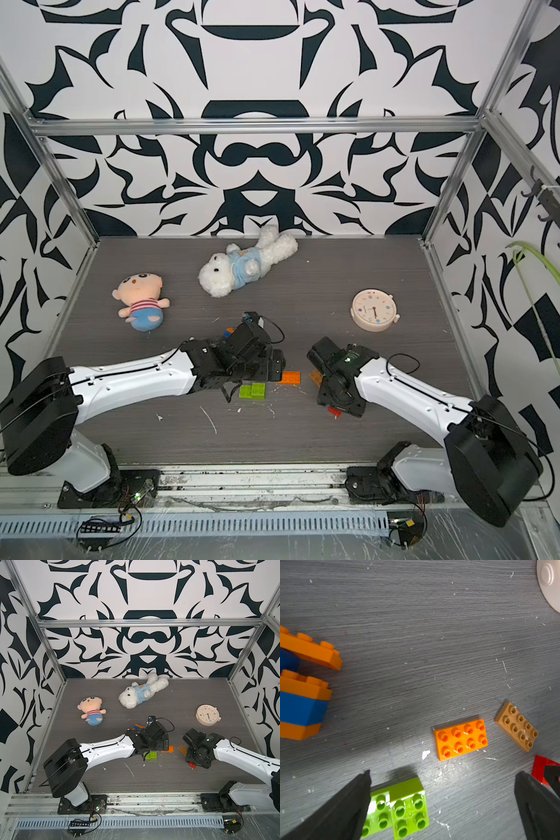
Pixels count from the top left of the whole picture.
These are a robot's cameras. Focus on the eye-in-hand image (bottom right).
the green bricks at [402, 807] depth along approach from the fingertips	0.7 in.
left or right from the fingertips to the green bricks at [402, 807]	Left.
